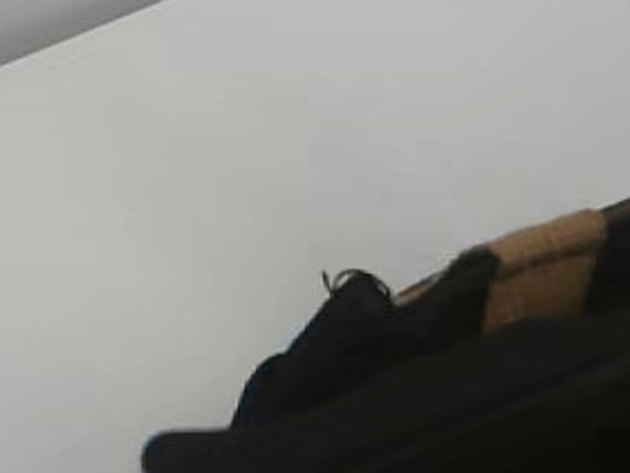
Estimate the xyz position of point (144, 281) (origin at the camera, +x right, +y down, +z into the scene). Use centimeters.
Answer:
(-7.1, 1.9, 45.3)

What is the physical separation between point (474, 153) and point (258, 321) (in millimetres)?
157

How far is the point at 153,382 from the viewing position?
0.422m

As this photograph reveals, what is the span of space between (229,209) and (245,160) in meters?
0.034

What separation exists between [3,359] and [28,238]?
6.5cm

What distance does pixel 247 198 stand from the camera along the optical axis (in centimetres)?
49.8

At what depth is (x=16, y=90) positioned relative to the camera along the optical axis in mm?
525

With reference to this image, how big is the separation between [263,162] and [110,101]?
8.2cm

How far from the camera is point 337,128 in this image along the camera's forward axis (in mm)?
543

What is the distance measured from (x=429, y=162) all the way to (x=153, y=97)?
0.137 m

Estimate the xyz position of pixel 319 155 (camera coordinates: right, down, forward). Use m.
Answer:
(0.002, -0.038, 0.527)

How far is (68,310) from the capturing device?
0.434 meters

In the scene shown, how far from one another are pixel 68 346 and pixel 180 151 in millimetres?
128

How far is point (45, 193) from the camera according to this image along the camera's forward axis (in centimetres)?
47.9

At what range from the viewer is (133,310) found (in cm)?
44.1

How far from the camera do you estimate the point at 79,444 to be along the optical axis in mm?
395

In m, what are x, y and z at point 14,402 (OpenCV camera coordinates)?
(-0.112, 0.062, 0.399)

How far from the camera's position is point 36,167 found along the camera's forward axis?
49.1cm
